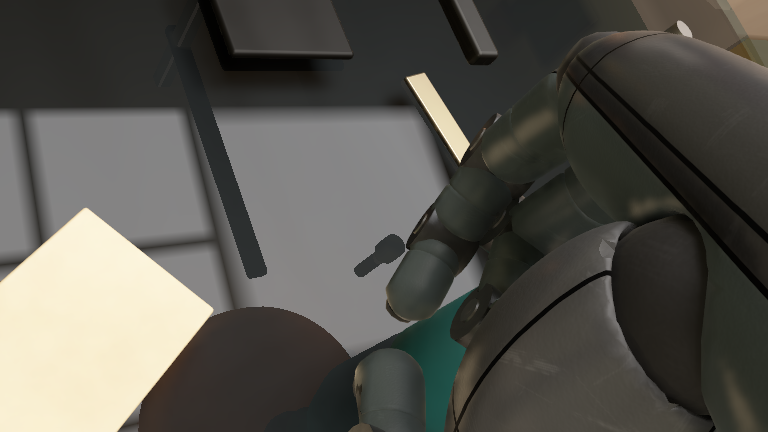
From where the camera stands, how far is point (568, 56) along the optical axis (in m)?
0.147

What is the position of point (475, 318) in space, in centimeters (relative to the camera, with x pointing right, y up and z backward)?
(2.3, -2.6, -16.8)

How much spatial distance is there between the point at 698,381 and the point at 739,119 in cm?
3.4

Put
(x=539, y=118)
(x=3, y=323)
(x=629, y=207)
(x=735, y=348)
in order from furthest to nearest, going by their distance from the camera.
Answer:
(x=3, y=323) → (x=539, y=118) → (x=629, y=207) → (x=735, y=348)

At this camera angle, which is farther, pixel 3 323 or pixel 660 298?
pixel 3 323

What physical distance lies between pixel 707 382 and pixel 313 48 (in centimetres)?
48.0

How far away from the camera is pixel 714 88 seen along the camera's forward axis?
0.317ft

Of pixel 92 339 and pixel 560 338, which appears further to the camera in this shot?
pixel 92 339

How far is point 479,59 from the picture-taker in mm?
365

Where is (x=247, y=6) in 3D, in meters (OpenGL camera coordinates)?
(-0.102, 0.157, -0.506)

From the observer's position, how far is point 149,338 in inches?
13.91

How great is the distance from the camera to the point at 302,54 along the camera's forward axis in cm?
51.6

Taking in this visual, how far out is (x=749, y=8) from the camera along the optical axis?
52.69 inches

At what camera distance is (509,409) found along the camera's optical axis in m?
0.094

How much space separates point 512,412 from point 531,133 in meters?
0.084

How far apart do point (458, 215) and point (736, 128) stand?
109mm

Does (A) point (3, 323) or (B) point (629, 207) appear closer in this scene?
(B) point (629, 207)

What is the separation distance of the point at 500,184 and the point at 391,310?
0.048m

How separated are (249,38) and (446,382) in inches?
11.15

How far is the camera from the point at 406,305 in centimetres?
18.9

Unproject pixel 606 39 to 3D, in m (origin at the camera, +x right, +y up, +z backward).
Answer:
(0.043, 0.034, -0.131)

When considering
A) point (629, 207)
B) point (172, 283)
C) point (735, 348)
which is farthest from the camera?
point (172, 283)

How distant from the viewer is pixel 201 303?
37.7cm
